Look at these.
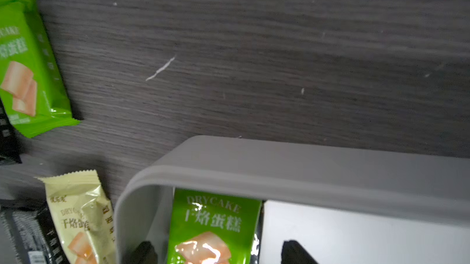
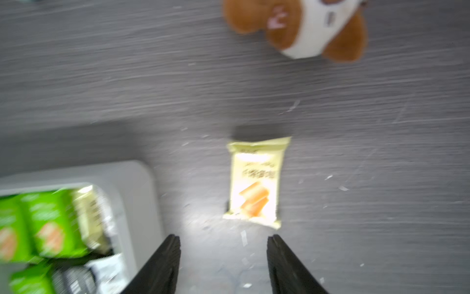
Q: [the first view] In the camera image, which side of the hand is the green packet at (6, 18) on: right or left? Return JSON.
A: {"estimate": "left"}
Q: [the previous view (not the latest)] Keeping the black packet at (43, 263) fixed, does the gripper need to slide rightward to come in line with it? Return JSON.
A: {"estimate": false}
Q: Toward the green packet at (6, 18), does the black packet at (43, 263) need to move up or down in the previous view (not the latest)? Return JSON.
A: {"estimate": "up"}
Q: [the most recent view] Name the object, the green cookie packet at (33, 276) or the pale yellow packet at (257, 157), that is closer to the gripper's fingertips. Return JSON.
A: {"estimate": "pale yellow packet"}
